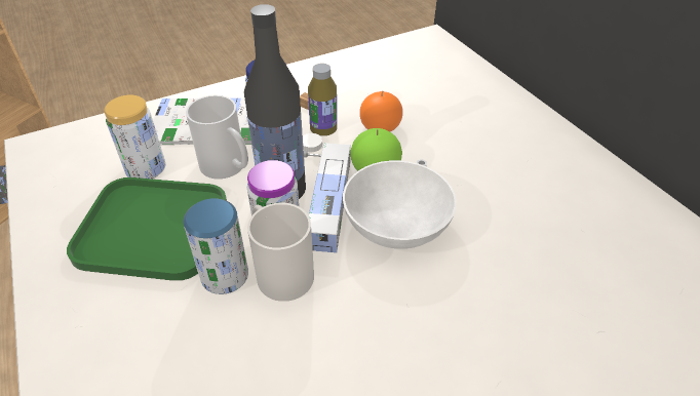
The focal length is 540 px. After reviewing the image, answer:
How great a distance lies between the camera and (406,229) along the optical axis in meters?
0.80

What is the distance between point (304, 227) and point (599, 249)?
417mm

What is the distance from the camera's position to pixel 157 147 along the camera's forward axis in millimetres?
850

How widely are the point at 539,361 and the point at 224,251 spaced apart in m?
0.40

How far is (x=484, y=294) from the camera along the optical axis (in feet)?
2.37

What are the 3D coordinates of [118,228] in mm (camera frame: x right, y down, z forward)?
(-348, 46, 793)

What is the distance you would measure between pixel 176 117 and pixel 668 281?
0.82 m

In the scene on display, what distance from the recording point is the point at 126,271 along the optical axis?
2.385 ft

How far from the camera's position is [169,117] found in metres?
0.98

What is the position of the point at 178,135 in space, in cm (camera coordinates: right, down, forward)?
(-30.6, -11.0, 94.1)

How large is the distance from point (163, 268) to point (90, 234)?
0.14m

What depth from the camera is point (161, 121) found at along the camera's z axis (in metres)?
0.97

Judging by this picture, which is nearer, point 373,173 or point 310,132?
point 373,173

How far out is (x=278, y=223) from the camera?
71.2 cm

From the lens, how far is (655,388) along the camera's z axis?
2.085 feet

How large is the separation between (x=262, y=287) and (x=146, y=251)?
190 millimetres

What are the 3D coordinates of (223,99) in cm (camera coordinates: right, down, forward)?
(-20.3, -15.9, 85.1)

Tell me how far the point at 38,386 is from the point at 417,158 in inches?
24.95

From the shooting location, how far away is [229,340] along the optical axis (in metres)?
0.67
